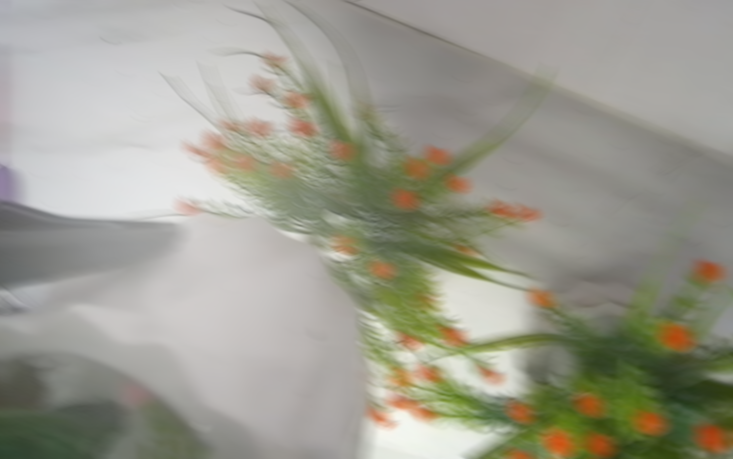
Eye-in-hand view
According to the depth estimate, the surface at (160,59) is 47.2 cm from the camera.
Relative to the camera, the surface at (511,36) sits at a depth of 32.6 cm.
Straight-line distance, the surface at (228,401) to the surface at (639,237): 33.7 cm.
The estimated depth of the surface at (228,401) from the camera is 9.3 cm.
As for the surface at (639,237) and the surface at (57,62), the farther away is the surface at (57,62).
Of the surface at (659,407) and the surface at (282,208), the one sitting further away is the surface at (282,208).
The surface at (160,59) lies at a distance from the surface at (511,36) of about 31.1 cm.
